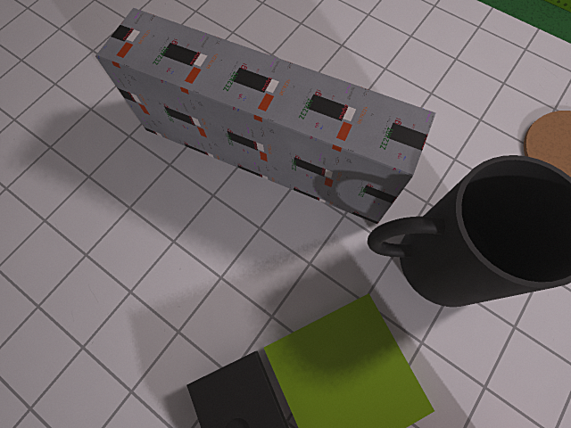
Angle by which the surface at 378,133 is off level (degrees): 0°
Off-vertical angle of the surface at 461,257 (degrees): 0°
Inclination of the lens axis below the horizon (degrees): 70°
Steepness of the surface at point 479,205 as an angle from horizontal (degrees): 90°
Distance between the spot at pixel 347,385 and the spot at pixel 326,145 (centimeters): 17 centimetres
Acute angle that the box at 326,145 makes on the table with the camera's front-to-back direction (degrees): 63°
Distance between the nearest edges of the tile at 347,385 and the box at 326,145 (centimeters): 6 centimetres
